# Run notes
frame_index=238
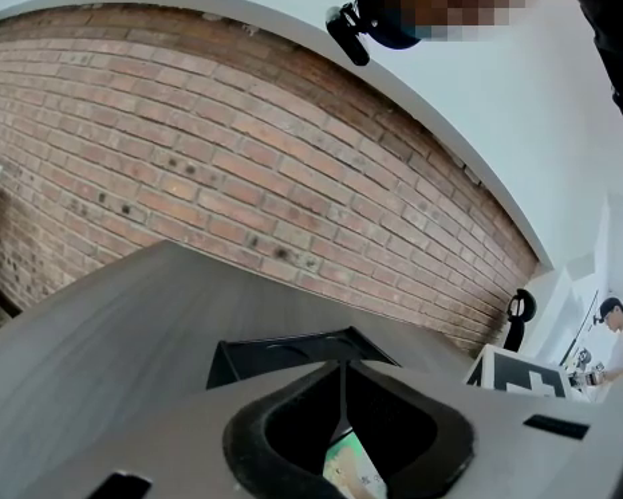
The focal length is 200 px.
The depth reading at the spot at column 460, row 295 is 780 mm.
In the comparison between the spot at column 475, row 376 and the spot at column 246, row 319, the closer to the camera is the spot at column 475, row 376.
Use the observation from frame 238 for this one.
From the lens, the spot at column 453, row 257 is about 723 mm away.
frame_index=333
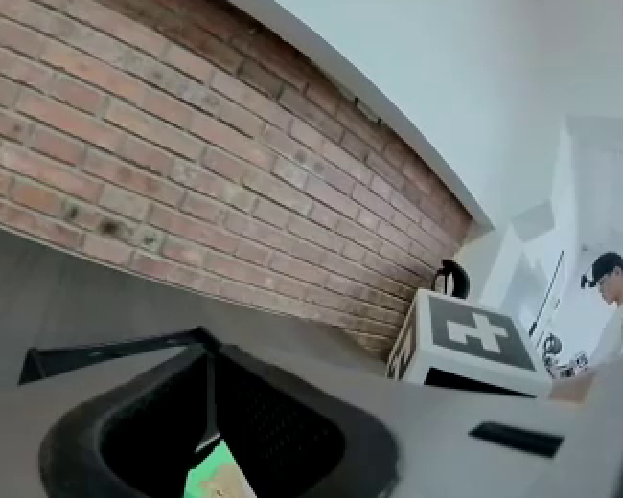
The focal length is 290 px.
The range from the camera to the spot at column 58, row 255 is 434 mm.
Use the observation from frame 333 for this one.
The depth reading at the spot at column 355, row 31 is 591 mm.
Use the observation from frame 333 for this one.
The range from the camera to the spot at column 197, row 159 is 589 mm.
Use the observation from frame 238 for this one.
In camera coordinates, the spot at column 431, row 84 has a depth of 421 mm.
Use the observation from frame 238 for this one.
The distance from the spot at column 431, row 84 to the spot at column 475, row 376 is 680 mm.
